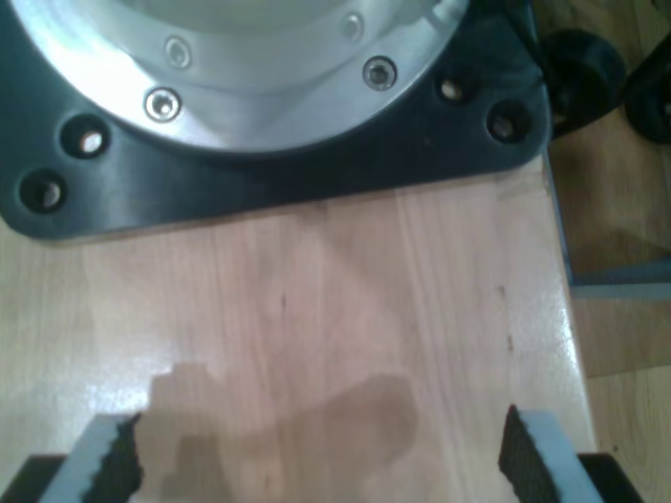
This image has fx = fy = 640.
Q: Which one is more in the foreground, the spot at 540,299 or the round metal flange located at 263,73?
A. the spot at 540,299 B. the round metal flange located at 263,73
A: B
Q: The spot at 303,18 vs the black base plate located at 316,157: is the first one farther from the camera?
A. Yes B. No
A: B
Q: What distance separates the spot at 279,387 from the camera?
A. 0.17 m B. 0.50 m C. 0.29 m
A: A
Q: Tell me the distance from the viewpoint to the spot at 471,34.
A. 0.16 m B. 0.10 m C. 0.45 m D. 0.27 m
A: A
Q: How far back from the lens is the spot at 42,371?
A. 0.17 m B. 0.12 m
A: A
